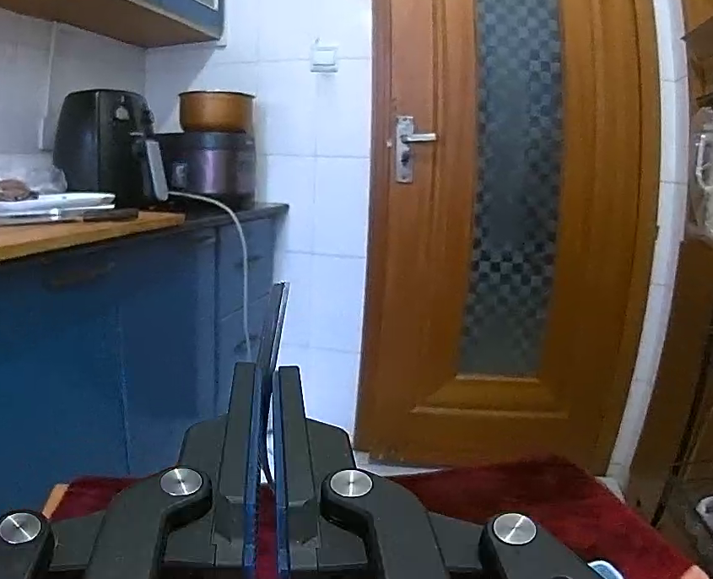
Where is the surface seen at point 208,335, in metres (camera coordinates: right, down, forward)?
(-0.352, 0.114, 1.217)

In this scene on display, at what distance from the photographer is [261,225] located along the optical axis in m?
1.468

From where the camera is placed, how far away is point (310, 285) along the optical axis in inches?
63.19

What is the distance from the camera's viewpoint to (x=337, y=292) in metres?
1.591

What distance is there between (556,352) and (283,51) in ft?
3.976

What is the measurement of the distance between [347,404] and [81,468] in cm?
98.6

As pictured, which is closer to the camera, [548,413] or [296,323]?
[548,413]

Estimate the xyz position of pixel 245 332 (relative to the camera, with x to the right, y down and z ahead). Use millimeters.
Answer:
(-305, 121, 1428)

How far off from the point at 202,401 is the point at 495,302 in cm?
83.4

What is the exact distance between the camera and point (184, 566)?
0.066 m

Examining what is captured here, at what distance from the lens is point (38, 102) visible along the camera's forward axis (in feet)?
3.639

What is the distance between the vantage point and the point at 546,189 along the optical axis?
4.478ft

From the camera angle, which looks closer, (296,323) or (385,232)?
(385,232)

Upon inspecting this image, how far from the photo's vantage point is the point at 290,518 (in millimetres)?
78

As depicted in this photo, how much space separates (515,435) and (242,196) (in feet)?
3.558

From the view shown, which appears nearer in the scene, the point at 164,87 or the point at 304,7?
the point at 304,7

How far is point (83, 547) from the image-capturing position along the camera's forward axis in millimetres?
65
